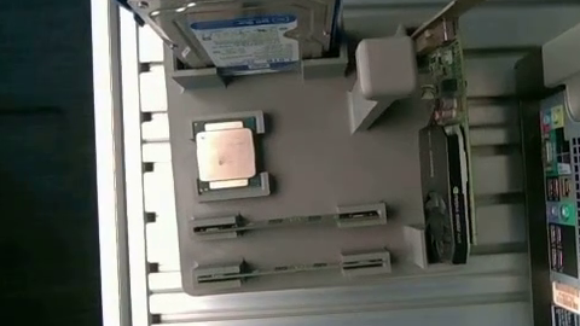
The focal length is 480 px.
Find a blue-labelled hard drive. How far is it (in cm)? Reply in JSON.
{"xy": [245, 33], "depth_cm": 27.4}
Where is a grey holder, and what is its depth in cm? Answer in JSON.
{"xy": [301, 159], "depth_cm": 36.7}
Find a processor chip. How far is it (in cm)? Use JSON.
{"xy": [228, 152], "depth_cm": 35.4}
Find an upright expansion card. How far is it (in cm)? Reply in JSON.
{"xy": [446, 190], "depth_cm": 30.3}
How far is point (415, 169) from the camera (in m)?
0.37
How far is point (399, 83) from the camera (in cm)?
23.4
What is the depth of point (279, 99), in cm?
37.0
